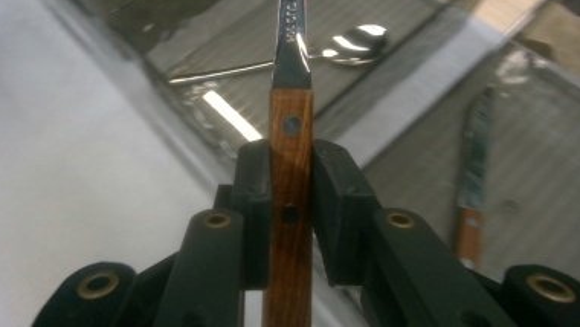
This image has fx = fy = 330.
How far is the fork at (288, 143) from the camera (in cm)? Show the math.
Physical size ~ 1.1 cm
Endpoints: (269, 143), (312, 143)
Apparent size = 312 - 269 = 43 px
Distance from the camera = focal length * physical size / apparent size = 330 * 1.1 / 43 = 8.4 cm
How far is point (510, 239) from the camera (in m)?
0.222
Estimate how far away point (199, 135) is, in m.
0.268
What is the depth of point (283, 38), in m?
0.086
